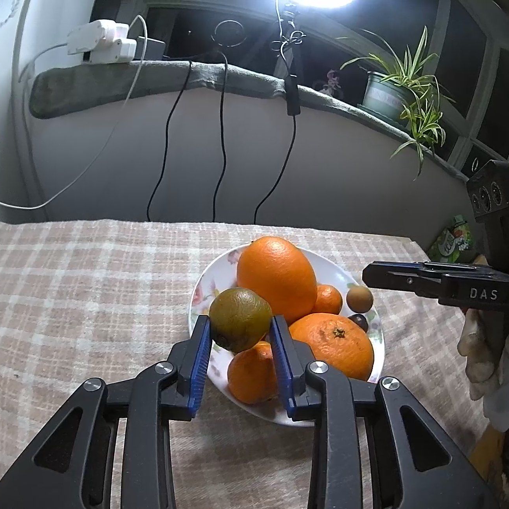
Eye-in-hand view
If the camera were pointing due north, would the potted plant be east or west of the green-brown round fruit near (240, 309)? east
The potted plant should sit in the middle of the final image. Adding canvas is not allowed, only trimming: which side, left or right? left
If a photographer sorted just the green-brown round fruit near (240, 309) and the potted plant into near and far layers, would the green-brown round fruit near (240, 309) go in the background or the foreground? the foreground
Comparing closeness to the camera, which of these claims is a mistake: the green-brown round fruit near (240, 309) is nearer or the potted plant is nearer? the potted plant is nearer
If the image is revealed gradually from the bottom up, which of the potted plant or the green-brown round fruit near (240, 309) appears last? the potted plant
